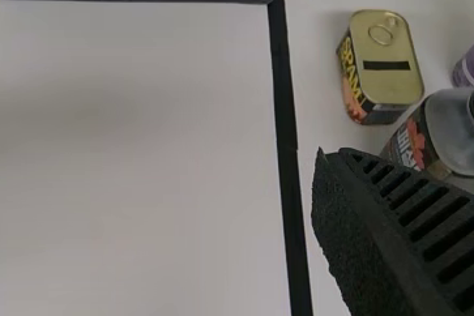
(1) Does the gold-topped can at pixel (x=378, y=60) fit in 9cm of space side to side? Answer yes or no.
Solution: yes
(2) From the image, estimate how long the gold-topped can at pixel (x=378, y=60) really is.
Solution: around 110mm
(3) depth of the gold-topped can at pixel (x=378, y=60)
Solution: around 468mm
